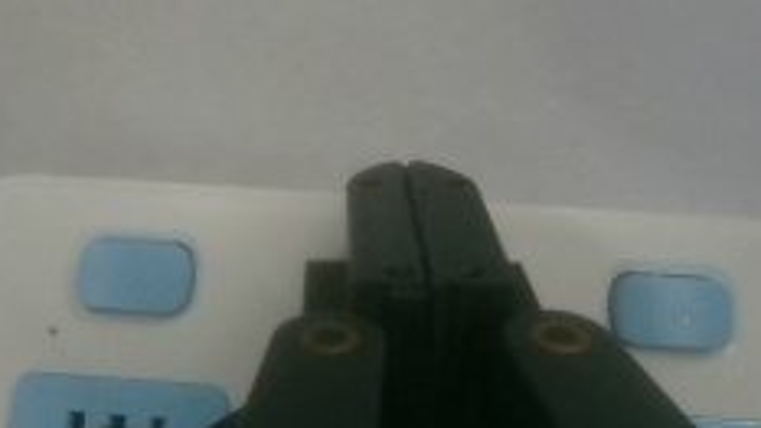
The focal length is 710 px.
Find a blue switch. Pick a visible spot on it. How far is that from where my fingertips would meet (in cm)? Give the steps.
Where the fingertips would meet: at (398, 214), depth ~ 11.2 cm
Blue switch: at (667, 308), depth ~ 11.0 cm
Forward = object depth - fingertip depth = 11.0 - 11.2 = -0.2 cm
Right of the fingertips ~ 4.2 cm
Down from the fingertips ~ 1.5 cm
Distance = sqrt(forward**2 + right**2 + down**2) = sqrt((-0.2)**2 + 4.2**2 + 1.5**2) = 4.5 cm
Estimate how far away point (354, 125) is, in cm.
14.9
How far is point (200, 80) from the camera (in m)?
0.150
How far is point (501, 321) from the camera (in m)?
0.076
